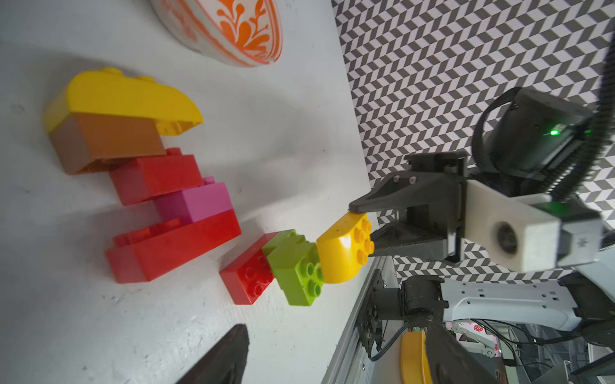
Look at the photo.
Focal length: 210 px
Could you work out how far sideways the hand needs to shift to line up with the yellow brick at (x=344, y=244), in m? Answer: Just about 0.012 metres to the right.
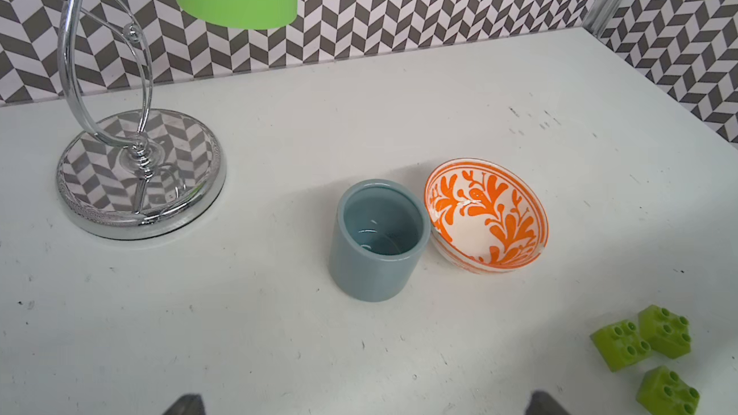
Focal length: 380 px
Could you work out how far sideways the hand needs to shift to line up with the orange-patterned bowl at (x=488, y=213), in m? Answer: Just about 0.144 metres to the right.
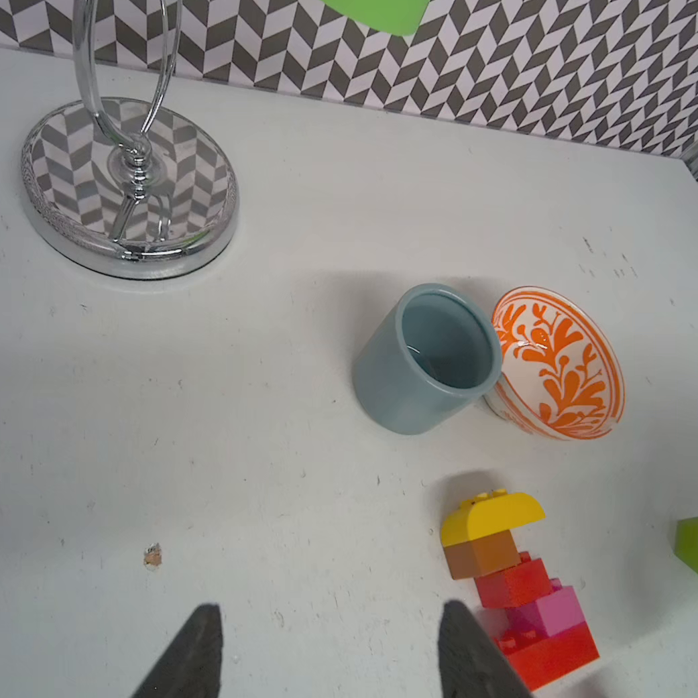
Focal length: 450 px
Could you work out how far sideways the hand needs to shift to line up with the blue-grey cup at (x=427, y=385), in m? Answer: Just about 0.069 metres to the right.
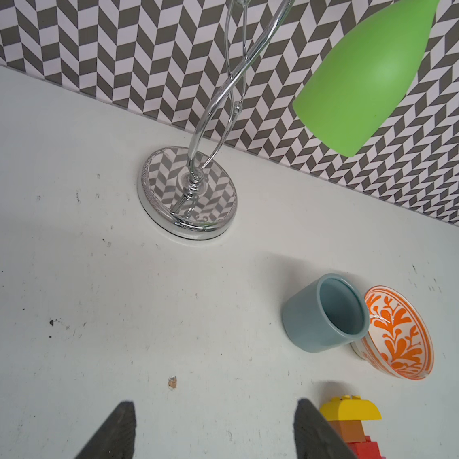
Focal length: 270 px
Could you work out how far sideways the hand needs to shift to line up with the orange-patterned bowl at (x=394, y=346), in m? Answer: Just about 0.273 metres to the right.
